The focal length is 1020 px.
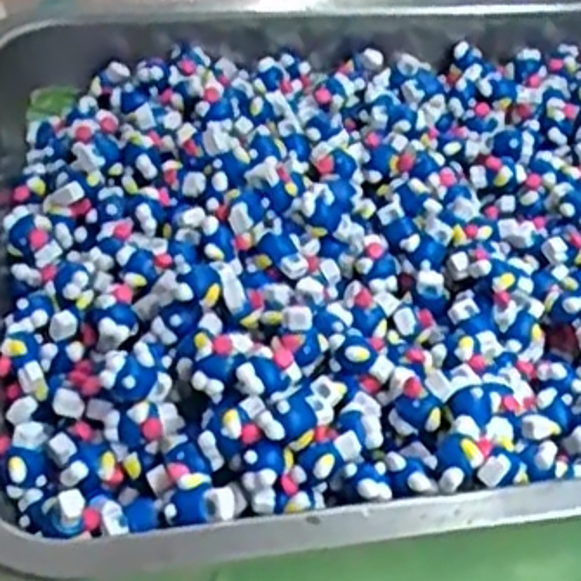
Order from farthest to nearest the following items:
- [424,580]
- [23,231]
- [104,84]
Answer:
[104,84] > [23,231] > [424,580]

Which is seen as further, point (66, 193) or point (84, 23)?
point (84, 23)

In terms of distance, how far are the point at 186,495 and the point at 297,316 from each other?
6.5 centimetres

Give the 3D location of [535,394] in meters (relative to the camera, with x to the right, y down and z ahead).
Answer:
(0.082, 0.035, 0.343)

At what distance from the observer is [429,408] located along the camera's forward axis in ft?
1.030

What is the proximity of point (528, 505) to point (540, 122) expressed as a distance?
19.6 centimetres

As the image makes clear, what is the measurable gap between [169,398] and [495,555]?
4.57 inches

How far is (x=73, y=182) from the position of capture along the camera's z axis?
372mm

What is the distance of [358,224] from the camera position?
379 mm

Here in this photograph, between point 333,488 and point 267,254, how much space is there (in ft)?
0.297

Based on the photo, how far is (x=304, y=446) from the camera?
0.299 metres

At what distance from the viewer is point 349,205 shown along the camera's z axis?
378 mm

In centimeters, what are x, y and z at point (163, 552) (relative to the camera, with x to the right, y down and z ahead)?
(-3.3, 6.9, 27.5)

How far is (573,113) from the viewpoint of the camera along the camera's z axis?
0.438 metres

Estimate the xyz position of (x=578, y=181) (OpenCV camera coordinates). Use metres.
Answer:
(0.118, -0.045, 0.413)

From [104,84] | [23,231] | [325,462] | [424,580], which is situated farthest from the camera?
[104,84]

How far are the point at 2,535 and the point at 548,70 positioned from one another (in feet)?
1.021

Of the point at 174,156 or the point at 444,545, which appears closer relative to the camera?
the point at 444,545

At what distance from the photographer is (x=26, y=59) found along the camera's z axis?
42.9cm

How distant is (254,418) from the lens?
0.983 ft

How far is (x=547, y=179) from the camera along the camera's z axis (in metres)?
0.407

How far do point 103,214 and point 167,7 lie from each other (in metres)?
0.130

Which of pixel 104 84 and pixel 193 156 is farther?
pixel 104 84
